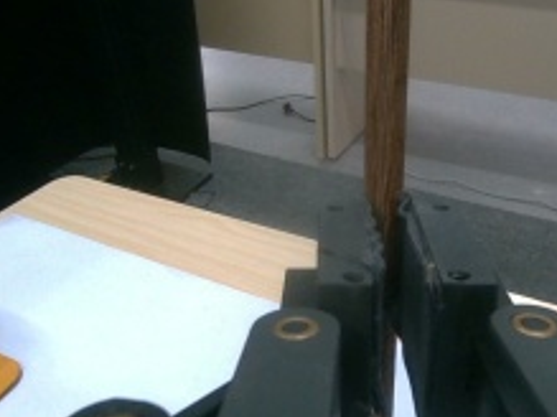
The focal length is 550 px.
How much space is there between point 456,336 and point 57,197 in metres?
0.551

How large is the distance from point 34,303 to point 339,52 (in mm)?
1404

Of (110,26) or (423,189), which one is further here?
(423,189)

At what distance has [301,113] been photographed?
219.3cm

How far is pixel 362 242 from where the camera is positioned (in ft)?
0.286

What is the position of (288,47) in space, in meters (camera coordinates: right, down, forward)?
(0.035, -0.508, 1.739)

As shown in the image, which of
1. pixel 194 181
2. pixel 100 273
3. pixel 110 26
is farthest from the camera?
pixel 194 181

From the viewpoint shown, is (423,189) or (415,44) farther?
(423,189)

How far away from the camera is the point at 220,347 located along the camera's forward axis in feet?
1.190

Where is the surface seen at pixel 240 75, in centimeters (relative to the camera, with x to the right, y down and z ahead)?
(-17.1, -62.1, 259.7)

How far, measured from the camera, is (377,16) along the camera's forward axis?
0.275ft

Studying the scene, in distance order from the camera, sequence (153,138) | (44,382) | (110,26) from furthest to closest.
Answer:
(153,138) → (110,26) → (44,382)

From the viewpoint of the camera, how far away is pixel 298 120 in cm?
214.4

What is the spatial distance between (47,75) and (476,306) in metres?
1.481

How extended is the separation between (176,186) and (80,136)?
0.316 meters

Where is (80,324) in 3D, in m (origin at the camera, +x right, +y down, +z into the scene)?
(-0.133, 0.079, 0.391)

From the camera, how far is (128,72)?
1.501 meters

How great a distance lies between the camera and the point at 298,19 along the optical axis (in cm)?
166.4

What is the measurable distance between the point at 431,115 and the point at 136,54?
115.3 cm

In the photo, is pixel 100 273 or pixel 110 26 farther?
pixel 110 26

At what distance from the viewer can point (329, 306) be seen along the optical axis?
0.078 metres

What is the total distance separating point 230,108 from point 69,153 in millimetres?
840

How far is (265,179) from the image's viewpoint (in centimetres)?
179.8
